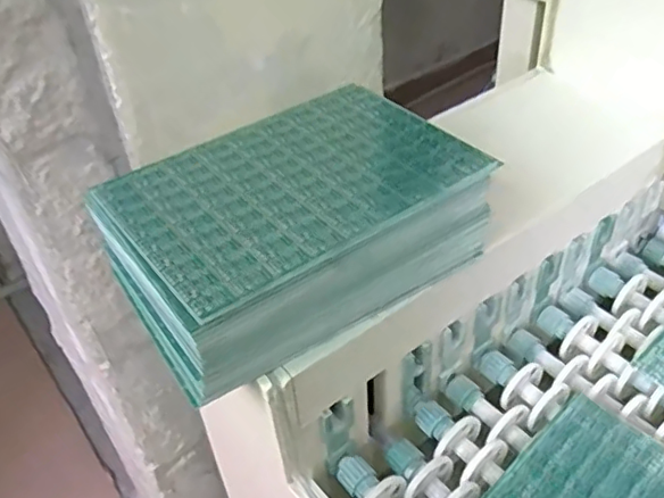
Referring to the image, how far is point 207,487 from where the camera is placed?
1080 mm

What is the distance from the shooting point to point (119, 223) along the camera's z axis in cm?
36.1

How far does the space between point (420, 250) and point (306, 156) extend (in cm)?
9.1

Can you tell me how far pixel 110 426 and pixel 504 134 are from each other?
0.89 meters

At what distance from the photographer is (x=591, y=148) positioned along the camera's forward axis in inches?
20.33

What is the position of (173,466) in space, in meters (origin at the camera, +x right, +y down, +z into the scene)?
(-0.240, 0.330, 0.979)

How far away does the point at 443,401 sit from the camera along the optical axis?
515 mm

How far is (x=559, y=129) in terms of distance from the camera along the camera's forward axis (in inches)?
21.24

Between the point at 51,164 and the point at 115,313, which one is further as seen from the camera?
the point at 115,313

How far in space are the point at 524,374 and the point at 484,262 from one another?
0.10 m

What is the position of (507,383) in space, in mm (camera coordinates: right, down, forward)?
(127, 98, 469)

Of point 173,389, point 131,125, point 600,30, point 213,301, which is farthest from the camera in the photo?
point 173,389

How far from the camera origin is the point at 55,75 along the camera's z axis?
1.934 feet

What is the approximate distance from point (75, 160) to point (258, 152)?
1.054 feet

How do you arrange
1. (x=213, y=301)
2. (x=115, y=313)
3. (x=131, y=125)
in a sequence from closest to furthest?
(x=213, y=301) < (x=131, y=125) < (x=115, y=313)

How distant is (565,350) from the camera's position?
1.643ft

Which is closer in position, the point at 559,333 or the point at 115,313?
the point at 559,333

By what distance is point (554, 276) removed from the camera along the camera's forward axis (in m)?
0.51

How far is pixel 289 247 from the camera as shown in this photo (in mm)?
335

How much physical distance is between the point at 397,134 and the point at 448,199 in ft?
0.22

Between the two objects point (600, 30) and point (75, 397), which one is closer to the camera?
point (600, 30)

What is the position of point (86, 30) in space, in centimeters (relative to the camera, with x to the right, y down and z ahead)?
(-21.7, -19.4, 57.3)

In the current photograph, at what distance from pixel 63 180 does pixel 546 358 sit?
48.7 cm
